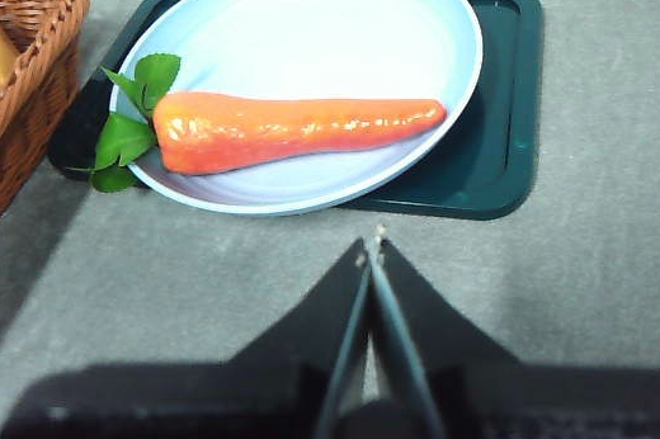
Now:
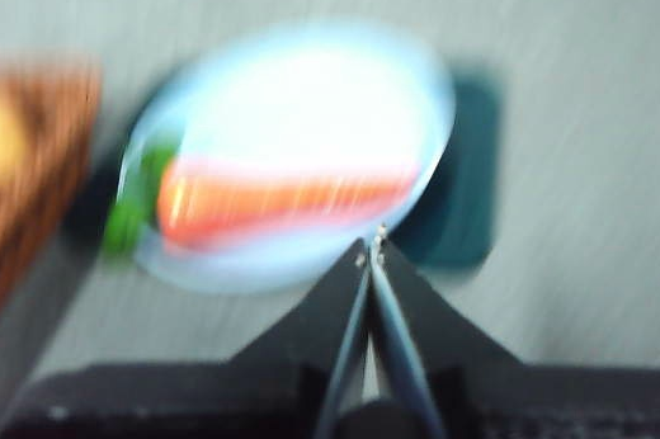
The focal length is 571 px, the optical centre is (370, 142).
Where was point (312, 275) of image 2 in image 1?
[329, 211]
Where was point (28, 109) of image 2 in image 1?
[8, 27]
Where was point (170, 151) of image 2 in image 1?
[167, 75]
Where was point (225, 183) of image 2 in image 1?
[232, 106]
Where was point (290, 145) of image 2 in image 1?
[301, 70]
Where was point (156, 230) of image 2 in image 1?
[155, 158]
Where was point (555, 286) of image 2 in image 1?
[601, 226]
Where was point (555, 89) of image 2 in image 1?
[596, 14]
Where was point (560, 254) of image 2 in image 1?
[606, 192]
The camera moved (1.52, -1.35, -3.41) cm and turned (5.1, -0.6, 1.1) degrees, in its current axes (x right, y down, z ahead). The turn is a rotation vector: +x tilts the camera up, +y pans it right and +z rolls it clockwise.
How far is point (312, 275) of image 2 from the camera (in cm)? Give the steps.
In image 1: (329, 211)
Lens distortion: small
Corrected for the turn = (329, 211) rotated by (-5.1, 0.6, -1.1) degrees = (336, 264)
Shift in x = 336 - 312 = 24 px
Pixels from centre = 336 - 370 = -34 px
Depth = (focal length * move right - pixels from centre * move ahead) / shift = (571 * 1.52 - (-34) * (-3.41)) / 24 = (867.92 - 115.94) / 24 = 751.98 / 24 = 31.3 cm
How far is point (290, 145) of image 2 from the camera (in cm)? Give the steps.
In image 1: (301, 70)
Lens distortion: small
Corrected for the turn = (301, 70) rotated by (-5.1, 0.6, -1.1) degrees = (307, 123)
Shift in y = 123 - 145 = -22 px
Pixels from centre = 123 - 142 = -19 px
Depth = (focal length * move down - pixels from centre * move ahead) / shift = (571 * (-1.35) - (-19) * (-3.41)) / (-22) = (-770.85 - 64.79) / (-22) = -835.64 / (-22) = 38.0 cm
